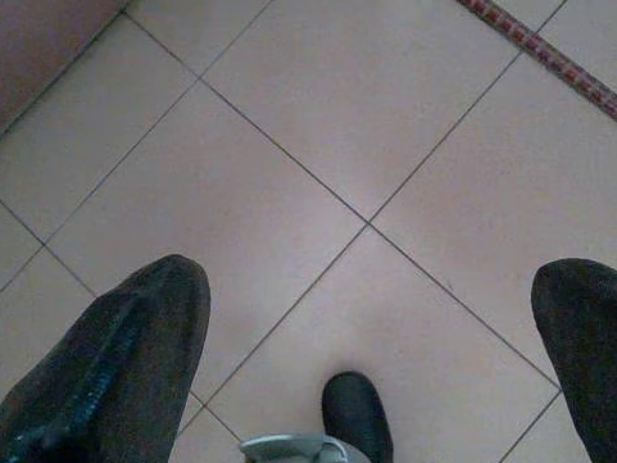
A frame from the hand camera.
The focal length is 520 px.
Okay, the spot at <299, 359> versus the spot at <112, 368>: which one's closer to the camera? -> the spot at <112, 368>
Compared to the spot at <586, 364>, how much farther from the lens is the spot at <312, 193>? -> 592mm
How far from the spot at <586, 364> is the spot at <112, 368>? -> 72mm
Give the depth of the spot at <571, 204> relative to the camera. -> 634mm
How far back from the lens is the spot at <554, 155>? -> 647mm
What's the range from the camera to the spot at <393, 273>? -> 645mm
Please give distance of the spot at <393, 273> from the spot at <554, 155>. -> 260mm
